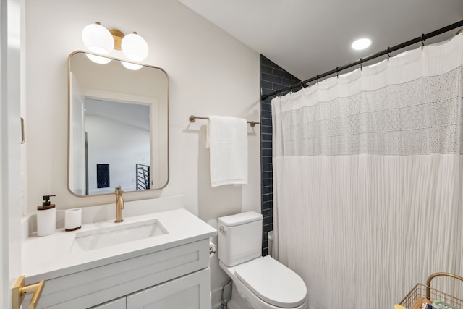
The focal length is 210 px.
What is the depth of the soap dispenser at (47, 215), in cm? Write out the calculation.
Edges: (46, 194), (46, 235)
Physical size ≈ 21.0 cm
Size in the image = 235 - 194 = 41 px
Distance from the camera = focal length * physical size / size in the image = 210 * 21.0 / 41 = 107.6 cm
